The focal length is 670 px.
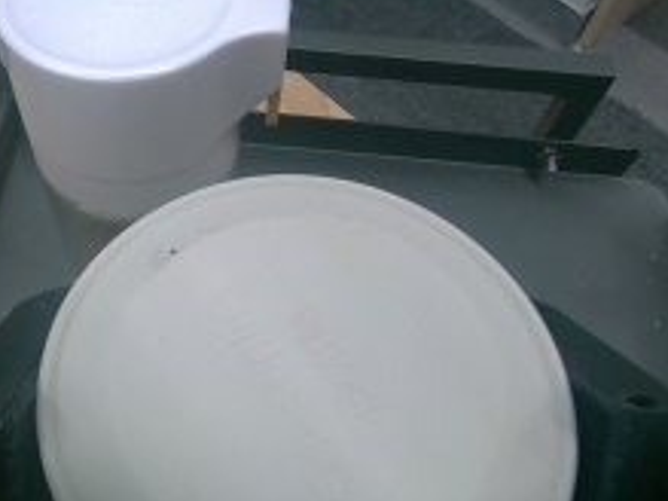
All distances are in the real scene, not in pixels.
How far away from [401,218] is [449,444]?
0.112ft

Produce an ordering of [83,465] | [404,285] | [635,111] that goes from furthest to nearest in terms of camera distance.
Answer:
1. [635,111]
2. [404,285]
3. [83,465]

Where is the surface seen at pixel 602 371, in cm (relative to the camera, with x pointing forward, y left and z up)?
(9.0, -3.3, -1.5)

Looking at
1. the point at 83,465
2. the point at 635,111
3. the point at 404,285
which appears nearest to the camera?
the point at 83,465

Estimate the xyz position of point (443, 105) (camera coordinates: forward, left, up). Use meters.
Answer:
(1.513, -0.228, 0.310)

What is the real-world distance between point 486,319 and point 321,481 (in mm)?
32

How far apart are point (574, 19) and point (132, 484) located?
1.787 metres

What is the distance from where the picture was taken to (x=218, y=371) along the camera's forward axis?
8.2 centimetres

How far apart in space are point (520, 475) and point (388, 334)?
0.074 feet

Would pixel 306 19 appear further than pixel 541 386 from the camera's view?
Yes

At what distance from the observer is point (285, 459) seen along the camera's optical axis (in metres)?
0.078

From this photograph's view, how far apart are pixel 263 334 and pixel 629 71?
178.1 cm

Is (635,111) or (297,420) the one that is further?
(635,111)

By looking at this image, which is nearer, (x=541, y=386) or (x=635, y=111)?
(x=541, y=386)

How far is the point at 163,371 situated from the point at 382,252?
3.5 centimetres

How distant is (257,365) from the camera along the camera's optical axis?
84mm

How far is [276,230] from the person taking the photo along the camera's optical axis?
0.096m

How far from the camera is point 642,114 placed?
160.7 cm

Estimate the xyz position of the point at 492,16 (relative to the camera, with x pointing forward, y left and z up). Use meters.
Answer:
(1.777, -0.383, 0.579)

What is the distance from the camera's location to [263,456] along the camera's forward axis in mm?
77

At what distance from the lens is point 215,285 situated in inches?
3.52

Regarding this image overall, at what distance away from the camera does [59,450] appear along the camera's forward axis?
73mm

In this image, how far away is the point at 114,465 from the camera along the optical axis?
0.074m
